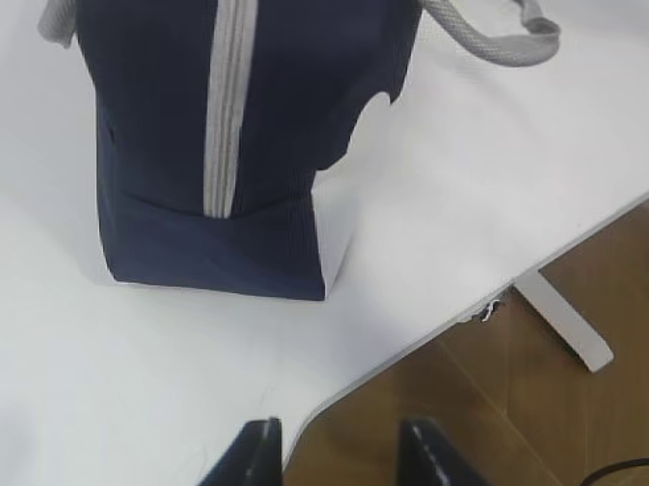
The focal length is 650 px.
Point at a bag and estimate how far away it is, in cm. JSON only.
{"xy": [230, 99], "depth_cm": 26.4}
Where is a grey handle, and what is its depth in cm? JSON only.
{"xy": [530, 49], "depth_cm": 32.9}
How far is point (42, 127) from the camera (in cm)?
47.7
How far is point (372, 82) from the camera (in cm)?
30.1
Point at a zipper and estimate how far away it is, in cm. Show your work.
Position in the image: (233, 38)
Edges: (207, 105), (243, 109)
Apparent size = sqrt((243 - 207)**2 + (109 - 105)**2) = 36 px
Actual size ~ 1.4 cm
Distance from the camera = focal length * actual size / apparent size = 650 * 1.4 / 36 = 25.3 cm
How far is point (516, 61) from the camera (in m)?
0.322
